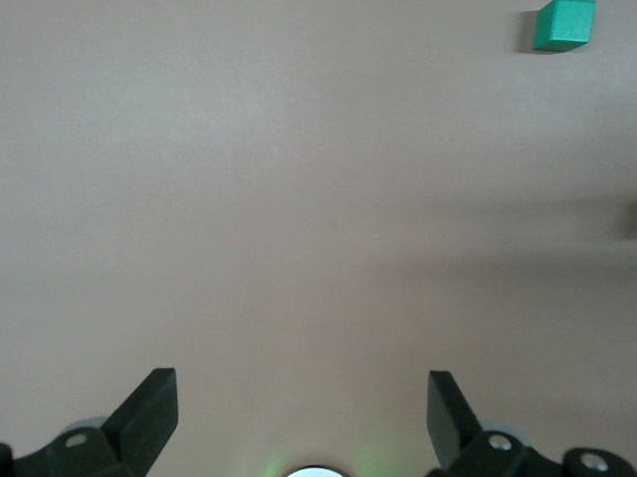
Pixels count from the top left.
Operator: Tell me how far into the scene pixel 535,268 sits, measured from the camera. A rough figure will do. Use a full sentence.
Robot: The distance from the camera to pixel 535,268 is 62 centimeters.
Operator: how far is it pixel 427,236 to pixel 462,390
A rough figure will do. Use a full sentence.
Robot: The 3D distance between pixel 427,236 and pixel 462,390 comes to 26 centimeters.
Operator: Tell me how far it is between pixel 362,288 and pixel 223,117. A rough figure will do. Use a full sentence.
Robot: Measured point to point, pixel 362,288 and pixel 223,117 are 32 centimeters apart.
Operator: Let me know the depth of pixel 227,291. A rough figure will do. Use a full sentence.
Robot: The camera is separated from pixel 227,291 by 66 centimeters.
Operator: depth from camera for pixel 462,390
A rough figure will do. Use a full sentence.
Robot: Pixel 462,390 appears at a camera distance of 67 centimeters.
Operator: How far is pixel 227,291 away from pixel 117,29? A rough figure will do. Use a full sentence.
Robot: The vector from pixel 227,291 to pixel 117,29 has a length of 40 centimeters.
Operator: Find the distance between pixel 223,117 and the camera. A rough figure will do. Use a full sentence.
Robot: In this image, the depth of pixel 223,117 is roughly 61 centimeters.
